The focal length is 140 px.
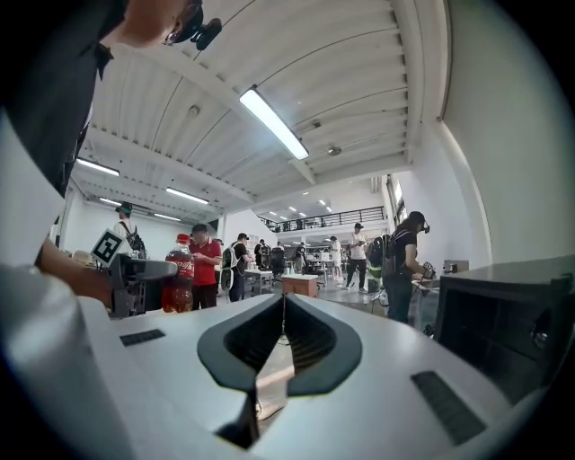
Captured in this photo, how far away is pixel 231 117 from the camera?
1.45m

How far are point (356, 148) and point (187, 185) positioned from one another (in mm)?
3973

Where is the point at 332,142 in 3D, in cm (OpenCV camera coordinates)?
(73.8, -136.4, 190.1)

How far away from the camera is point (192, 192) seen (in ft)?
11.35

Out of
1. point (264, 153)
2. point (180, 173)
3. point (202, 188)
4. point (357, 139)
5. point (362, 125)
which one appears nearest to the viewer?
point (362, 125)

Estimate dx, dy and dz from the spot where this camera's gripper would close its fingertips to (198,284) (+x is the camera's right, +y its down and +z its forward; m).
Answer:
(-1.121, 0.672, 1.366)

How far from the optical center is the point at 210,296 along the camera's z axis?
5.089ft

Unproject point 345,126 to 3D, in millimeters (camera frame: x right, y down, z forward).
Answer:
(831, -1436, 1567)

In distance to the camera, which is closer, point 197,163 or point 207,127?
point 207,127

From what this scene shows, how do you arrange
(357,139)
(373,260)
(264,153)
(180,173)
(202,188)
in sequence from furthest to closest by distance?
(202,188)
(180,173)
(264,153)
(357,139)
(373,260)

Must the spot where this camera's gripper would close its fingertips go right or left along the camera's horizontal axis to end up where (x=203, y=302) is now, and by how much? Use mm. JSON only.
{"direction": "left", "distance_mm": 1102}

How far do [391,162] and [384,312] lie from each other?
8.609 ft

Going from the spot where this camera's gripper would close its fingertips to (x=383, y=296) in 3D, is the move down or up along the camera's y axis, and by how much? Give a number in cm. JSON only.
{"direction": "down", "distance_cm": 137.0}

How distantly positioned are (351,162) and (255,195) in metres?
2.65

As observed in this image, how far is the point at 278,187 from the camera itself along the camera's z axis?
338.8 cm

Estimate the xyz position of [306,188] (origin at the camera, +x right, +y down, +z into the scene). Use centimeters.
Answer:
(45.1, -88.5, 296.1)

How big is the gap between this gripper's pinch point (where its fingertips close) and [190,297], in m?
0.20

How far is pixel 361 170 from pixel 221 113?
2.50m

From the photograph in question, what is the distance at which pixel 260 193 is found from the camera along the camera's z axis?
372.0cm

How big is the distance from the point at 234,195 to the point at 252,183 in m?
0.65

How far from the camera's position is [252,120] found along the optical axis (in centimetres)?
146.2

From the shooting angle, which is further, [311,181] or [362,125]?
[311,181]

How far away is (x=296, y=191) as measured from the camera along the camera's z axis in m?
3.11

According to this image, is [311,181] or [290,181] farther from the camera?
[290,181]

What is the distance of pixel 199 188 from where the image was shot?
324.4 centimetres

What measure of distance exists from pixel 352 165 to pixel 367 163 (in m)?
0.30

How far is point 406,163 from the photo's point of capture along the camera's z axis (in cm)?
182.1
